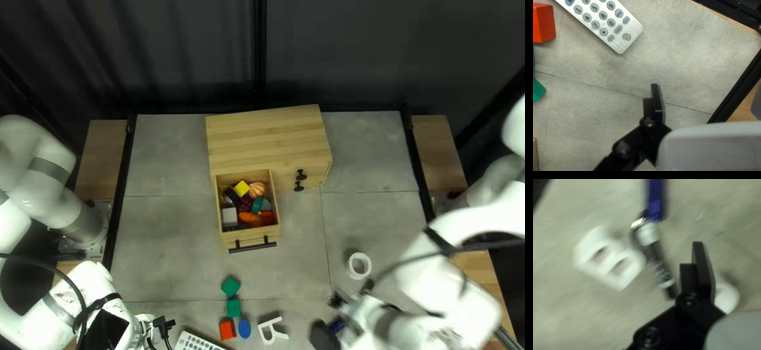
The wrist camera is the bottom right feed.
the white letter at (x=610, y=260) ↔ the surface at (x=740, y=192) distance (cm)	19
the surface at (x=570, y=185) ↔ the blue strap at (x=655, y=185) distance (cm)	9
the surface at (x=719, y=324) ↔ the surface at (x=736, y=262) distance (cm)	34
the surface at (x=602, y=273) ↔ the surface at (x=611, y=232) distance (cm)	5
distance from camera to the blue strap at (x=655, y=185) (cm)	29
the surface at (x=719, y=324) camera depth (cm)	8
